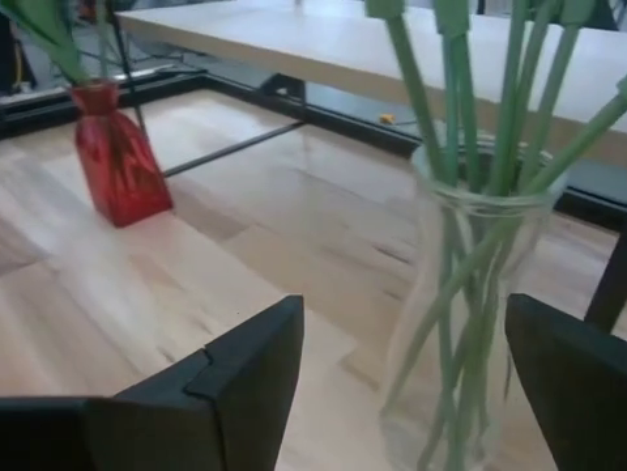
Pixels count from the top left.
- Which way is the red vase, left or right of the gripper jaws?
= left
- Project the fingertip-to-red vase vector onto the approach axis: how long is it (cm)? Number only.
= 23.9
